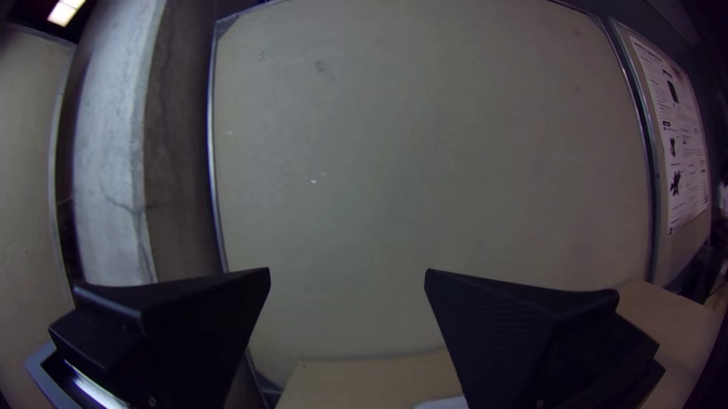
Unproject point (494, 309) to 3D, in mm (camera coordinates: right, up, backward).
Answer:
(40, -28, -59)

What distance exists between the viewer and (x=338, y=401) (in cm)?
40.8

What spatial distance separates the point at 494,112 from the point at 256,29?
67.6 centimetres

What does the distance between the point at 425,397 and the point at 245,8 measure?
1.09m

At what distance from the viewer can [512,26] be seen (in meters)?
0.51

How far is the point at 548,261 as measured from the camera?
1.793ft

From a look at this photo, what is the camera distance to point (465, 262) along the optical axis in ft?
1.90

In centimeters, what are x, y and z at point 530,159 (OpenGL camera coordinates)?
(46.1, 12.2, -53.7)

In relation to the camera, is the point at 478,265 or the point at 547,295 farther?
the point at 478,265

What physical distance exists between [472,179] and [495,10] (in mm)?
536

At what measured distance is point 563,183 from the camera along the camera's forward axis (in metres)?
0.53

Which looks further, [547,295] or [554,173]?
[554,173]

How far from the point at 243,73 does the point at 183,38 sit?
0.21 meters

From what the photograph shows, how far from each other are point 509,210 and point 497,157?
0.14 meters

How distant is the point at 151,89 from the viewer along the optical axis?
0.41 metres

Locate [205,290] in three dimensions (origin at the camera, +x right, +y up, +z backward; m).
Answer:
(-0.037, -0.022, -0.060)

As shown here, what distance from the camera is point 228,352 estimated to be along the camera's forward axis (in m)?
0.07

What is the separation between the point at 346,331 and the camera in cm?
62.0

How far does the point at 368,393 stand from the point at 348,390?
4.4cm

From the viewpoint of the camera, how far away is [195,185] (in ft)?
1.90
